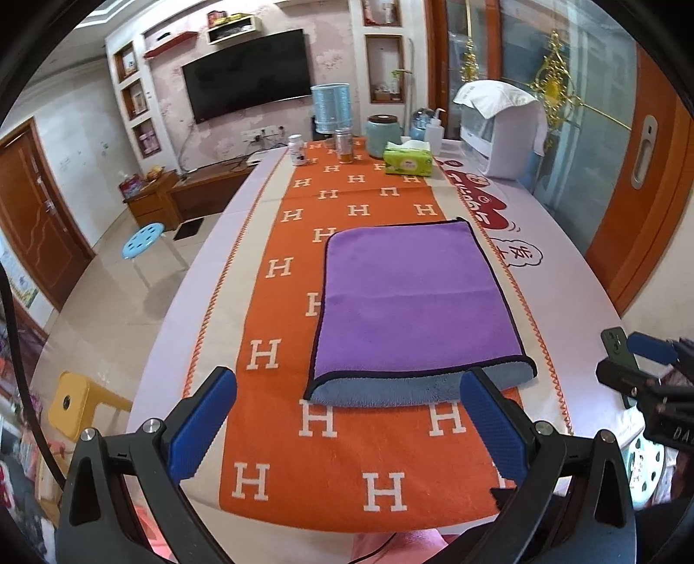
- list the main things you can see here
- A purple cloth, a patterned runner, a green tissue pack, a pump bottle, a few containers, a wall-mounted TV, stools and gripper jaws.
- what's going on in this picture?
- Gripper jaws are in front of a long table in a living room, with a purple cloth lying on an orange runner patterned with the letter H.
- So how far is the purple towel at 407,294 from the tissue box at 408,161? Give it in centimeters.
- 45 centimetres
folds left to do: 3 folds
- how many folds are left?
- There are 3 folds left.
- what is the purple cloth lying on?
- the orange runner on the table
